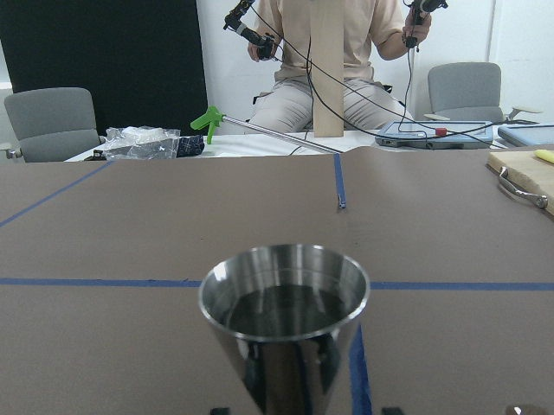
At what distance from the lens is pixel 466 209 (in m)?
0.44

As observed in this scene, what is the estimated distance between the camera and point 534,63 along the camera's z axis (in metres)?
2.33

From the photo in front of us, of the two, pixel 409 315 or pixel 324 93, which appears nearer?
pixel 409 315

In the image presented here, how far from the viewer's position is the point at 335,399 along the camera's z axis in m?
0.22

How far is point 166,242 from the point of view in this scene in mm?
408

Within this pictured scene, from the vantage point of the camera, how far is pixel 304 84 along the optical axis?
160.6 cm

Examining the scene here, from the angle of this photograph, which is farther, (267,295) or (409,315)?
(409,315)

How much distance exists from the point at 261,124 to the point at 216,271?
4.437ft

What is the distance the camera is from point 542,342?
0.809 feet

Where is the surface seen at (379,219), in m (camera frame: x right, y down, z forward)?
(0.109, 0.010, 0.429)

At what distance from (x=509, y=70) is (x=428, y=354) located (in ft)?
8.63

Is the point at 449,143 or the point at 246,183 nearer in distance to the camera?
the point at 246,183

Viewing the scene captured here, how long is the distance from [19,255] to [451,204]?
0.46 m

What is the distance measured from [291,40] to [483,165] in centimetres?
119.0

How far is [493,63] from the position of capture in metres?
2.34

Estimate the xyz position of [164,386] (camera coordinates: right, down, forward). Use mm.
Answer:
(-65, 103, 234)

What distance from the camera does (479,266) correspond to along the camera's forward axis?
1.084 ft

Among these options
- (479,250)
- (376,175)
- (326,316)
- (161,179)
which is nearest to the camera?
(326,316)

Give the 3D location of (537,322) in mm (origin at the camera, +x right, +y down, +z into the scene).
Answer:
(171, 74, 263)

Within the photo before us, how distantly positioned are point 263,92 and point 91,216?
119.8 cm

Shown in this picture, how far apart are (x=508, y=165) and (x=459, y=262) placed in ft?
0.82

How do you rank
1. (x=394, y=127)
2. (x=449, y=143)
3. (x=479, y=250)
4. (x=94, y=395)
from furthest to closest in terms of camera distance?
(x=394, y=127) → (x=449, y=143) → (x=479, y=250) → (x=94, y=395)

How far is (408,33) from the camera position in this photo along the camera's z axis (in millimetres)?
1241
